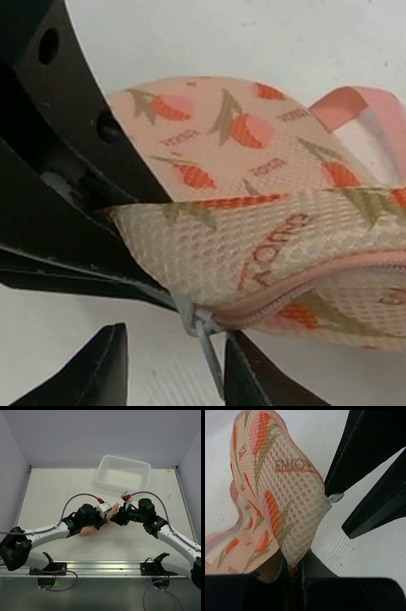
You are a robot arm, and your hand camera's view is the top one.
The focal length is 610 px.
Identify whichever of the spot at (195,228) and the spot at (246,95) lies farther from the camera.
Answer:
the spot at (246,95)
Identify whichever of the spot at (92,365) and the spot at (375,3) lies farther from the camera.
Answer:
the spot at (375,3)
Identify whichever of the spot at (266,92) and the spot at (86,206) lies farther from the camera.
Answer:
the spot at (266,92)
Tell me how far into the scene the spot at (170,214) sits, measured from the camera. Roughly is fine.
Answer:
around 148 millimetres
What is the direct line distance between the spot at (266,92) and the spot at (92,365)? Roughly is fine.
Answer:
around 251 millimetres
